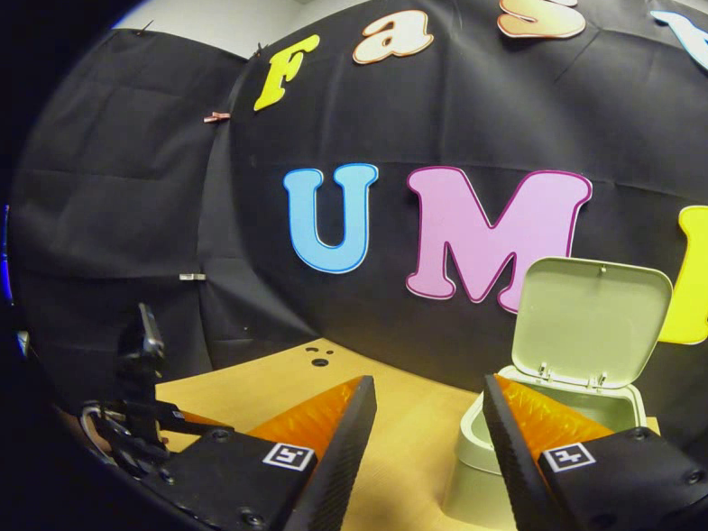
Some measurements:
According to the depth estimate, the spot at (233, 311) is 94 centimetres from the camera.
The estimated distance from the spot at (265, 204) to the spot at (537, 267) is 72 centimetres.
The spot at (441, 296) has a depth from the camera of 55 centimetres.
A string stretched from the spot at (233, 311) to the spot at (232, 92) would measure 82 centimetres.
